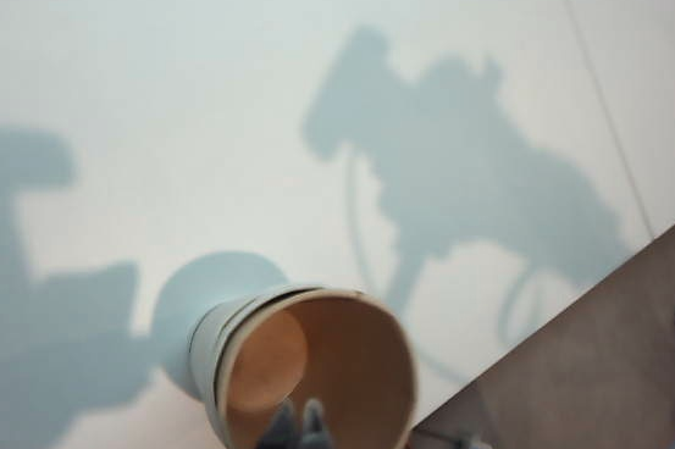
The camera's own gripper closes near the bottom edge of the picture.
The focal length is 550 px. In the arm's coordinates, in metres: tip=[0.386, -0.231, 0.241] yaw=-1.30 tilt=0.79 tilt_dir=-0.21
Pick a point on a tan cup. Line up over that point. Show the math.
Tan cup: pixel (297, 343)
Spot straight below the gripper: (155, 344)
Offset right in the image ≈ 0.069 m
Offset up in the image ≈ 0.002 m
Image right, in the arm's axes = (cos(yaw), sin(yaw)) = (cos(-1.30), sin(-1.30)) = (0.267, -0.964)
Image up, in the arm's axes = (-sin(yaw), cos(yaw)) = (0.964, 0.267)
Move = offset right * image right + offset up * image up = 0.069 * (0.267, -0.964) + 0.002 * (0.964, 0.267) = (0.020, -0.066) m
New position = tip + move = (0.386, -0.231) + (0.020, -0.066) = (0.406, -0.297) m
Length of the move = sqrt(0.020^2 + (-0.066)^2) = 0.069 m
Lined up already (within 0.02 m)? 0.069 >= 0.02, so no
